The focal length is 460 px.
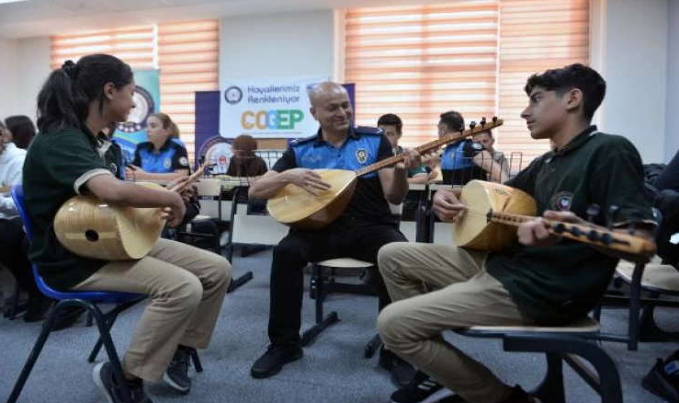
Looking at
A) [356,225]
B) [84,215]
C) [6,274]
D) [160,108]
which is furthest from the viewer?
[160,108]

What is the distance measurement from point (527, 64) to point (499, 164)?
7.70ft

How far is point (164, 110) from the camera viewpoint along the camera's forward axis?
5881mm

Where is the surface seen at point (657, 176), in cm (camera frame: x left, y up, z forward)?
(-144, 11, 206)

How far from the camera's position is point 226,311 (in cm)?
261

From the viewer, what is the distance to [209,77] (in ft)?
18.6

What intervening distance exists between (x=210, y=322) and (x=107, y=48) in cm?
572

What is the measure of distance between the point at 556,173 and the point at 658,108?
13.5ft

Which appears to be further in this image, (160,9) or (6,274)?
(160,9)

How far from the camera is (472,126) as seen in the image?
1.70 m

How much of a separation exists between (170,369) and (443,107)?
4.14m

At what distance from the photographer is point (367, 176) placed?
2147mm

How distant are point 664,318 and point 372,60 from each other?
377 centimetres

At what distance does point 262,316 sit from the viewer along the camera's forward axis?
252cm

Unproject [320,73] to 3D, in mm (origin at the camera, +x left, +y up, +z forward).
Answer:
(220, 1463, 5205)

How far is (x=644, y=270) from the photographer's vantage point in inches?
69.8

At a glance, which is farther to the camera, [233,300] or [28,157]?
[233,300]

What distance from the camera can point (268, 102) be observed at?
522cm

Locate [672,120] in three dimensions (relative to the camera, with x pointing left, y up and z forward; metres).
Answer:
(-3.14, 0.76, 4.31)

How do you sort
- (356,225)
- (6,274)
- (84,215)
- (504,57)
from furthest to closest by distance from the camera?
(504,57) > (6,274) > (356,225) > (84,215)

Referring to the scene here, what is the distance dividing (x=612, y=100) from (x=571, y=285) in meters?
4.23

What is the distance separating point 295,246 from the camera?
1.96 meters

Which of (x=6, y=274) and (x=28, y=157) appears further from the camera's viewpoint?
(x=6, y=274)
